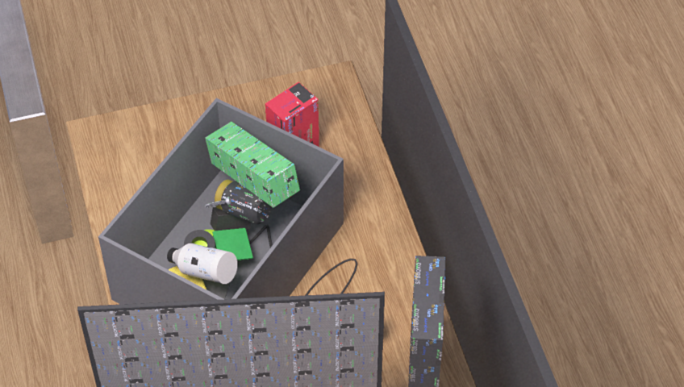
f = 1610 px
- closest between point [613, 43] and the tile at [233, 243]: The tile at [233, 243]
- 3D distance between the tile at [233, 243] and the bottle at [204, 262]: 0.15 meters
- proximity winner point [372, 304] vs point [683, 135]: Point [372, 304]
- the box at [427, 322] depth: 2.86 meters
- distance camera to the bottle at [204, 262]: 3.07 meters
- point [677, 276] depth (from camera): 4.34 meters
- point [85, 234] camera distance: 4.43 meters
